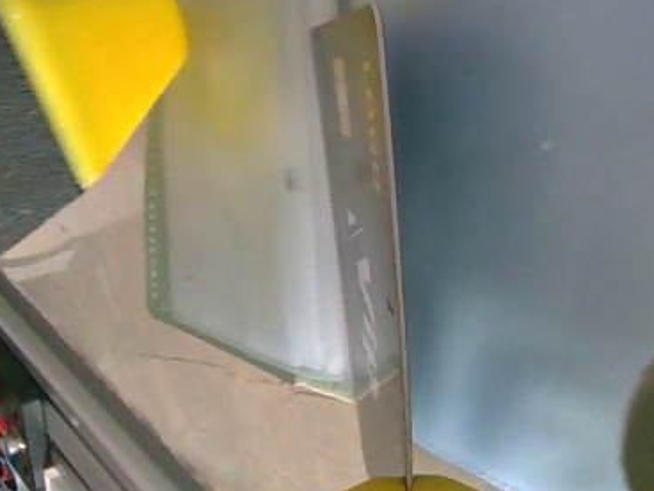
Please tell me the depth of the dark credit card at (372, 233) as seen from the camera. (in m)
0.110 m
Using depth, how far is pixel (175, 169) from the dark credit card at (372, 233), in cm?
8.2 cm
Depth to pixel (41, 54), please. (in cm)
11.4 cm
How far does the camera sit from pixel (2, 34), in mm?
111 mm
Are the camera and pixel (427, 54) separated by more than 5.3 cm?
yes
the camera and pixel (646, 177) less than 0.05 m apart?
no
